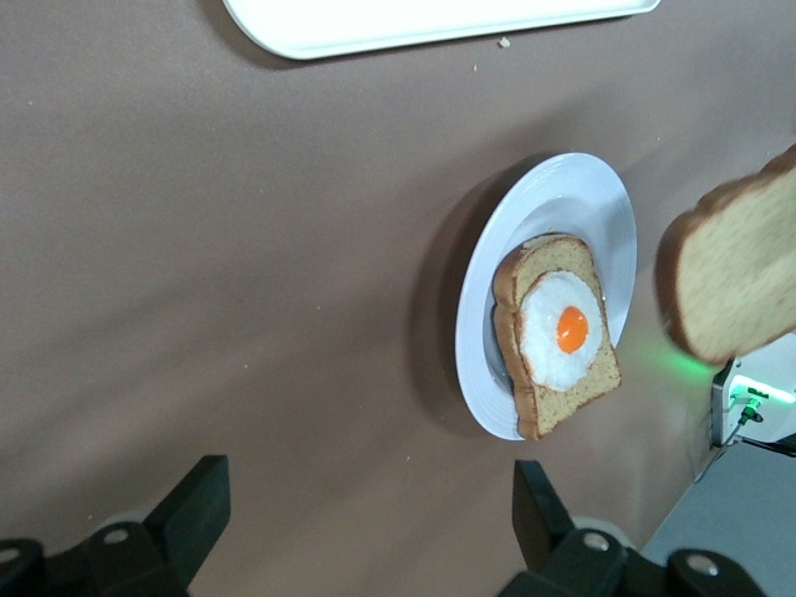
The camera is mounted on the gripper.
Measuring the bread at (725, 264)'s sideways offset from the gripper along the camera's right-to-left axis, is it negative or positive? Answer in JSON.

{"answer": "negative"}

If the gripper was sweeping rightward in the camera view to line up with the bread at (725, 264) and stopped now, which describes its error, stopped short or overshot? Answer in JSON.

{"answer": "stopped short"}

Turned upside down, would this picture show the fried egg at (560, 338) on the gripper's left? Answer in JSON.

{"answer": "yes"}

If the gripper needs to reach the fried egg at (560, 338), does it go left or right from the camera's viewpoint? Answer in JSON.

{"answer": "right"}

